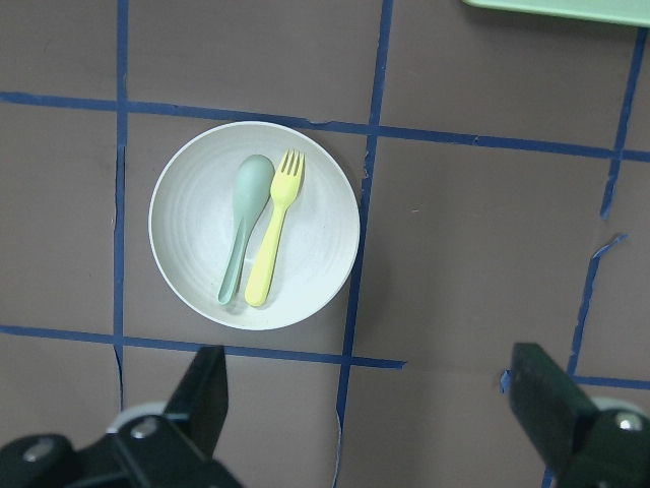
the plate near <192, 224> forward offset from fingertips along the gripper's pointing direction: 0.302 metres.
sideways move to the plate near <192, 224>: Left by 0.155 metres.
